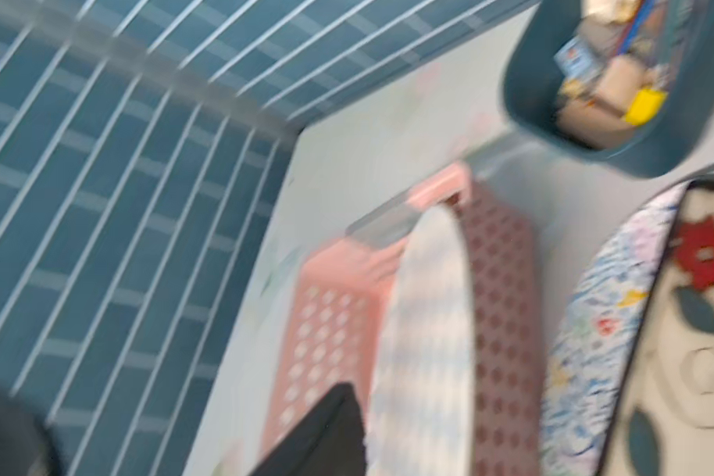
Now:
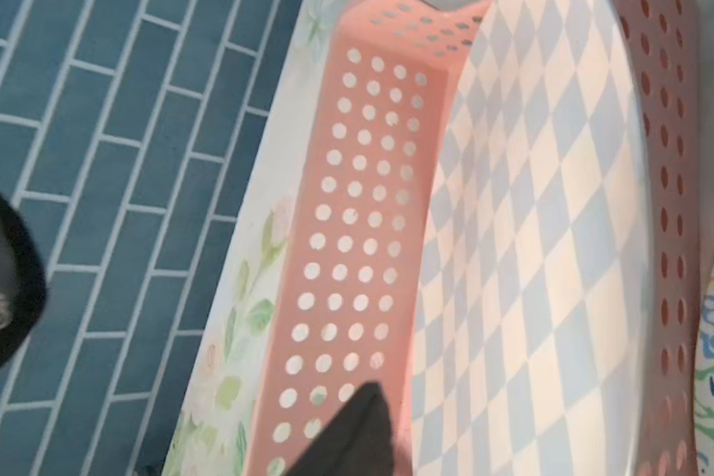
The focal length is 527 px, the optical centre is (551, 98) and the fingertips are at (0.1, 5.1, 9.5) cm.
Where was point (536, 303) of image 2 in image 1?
[436, 421]
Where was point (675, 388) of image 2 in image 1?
[524, 459]
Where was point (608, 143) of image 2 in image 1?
[462, 307]
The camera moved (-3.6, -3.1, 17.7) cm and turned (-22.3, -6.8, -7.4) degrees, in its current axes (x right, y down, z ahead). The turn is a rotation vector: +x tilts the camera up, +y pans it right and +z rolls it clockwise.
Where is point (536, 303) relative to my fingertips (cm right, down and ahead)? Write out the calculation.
In image 1: (436, 421)
Lens distortion: small, but non-square pixels can throw off triangulation
Depth by eye ≈ 18.6 cm
Right of the camera ≈ -0.5 cm
Down from the camera ≈ 6.8 cm
Offset = (right, down, depth) − fingertips = (-0.5, 6.8, 18.6) − (0.1, 5.1, 9.5) = (-0.6, 1.7, 9.1) cm
Between the fingers? no
